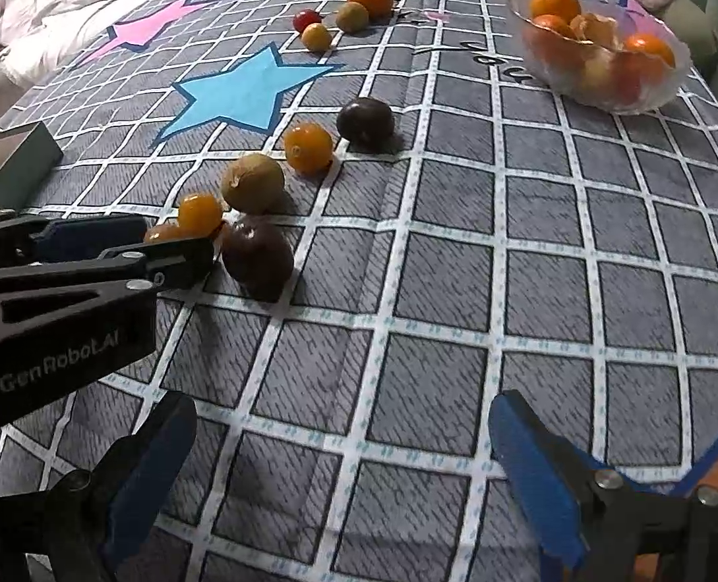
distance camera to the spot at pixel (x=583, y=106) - 197 mm
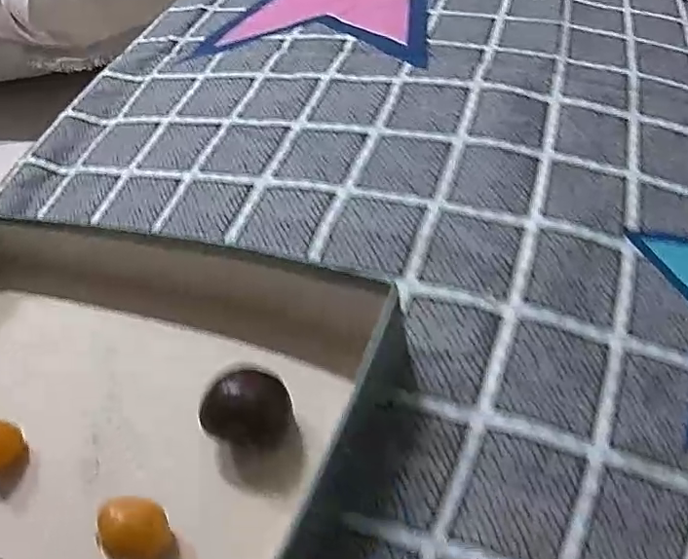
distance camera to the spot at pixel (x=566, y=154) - 245 mm
